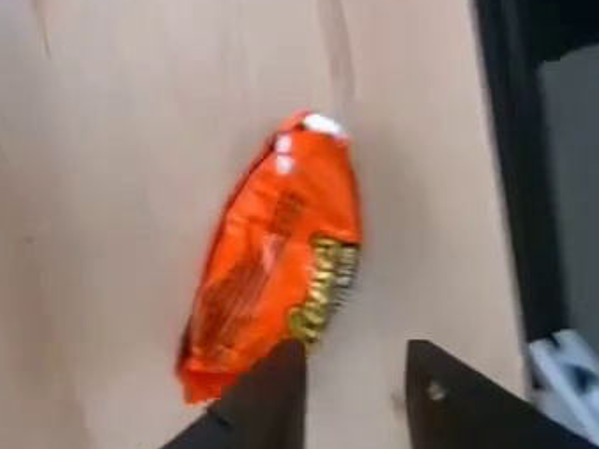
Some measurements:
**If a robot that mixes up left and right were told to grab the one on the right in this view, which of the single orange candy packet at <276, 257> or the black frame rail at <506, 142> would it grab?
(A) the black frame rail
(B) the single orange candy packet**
B

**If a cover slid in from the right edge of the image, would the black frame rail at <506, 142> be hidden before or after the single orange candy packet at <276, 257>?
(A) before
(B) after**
A

